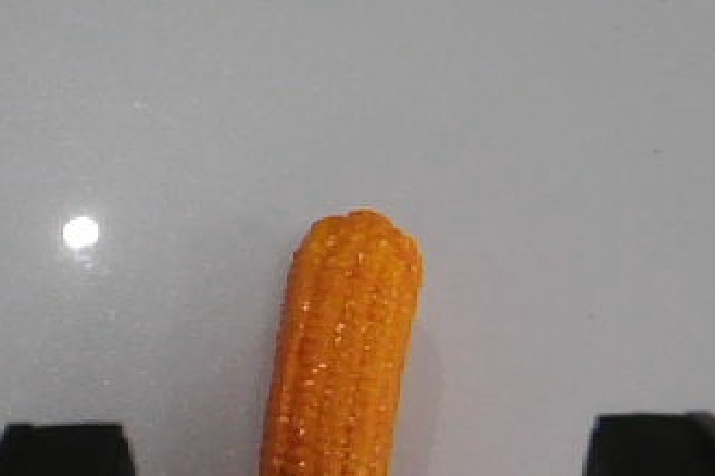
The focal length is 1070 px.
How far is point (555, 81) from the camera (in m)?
0.458
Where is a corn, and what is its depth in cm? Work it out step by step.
Location: (357, 268)
Endpoints: (268, 411), (394, 432)
Size in the image = sqrt((394 - 268)^2 + (432 - 411)^2) = 128 px
Actual size: about 4.0 cm
Depth = focal length * actual size / size in the image = 1070 * 4.0 / 128 = 33.4 cm
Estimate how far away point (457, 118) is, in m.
0.445
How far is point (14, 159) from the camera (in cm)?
42.3
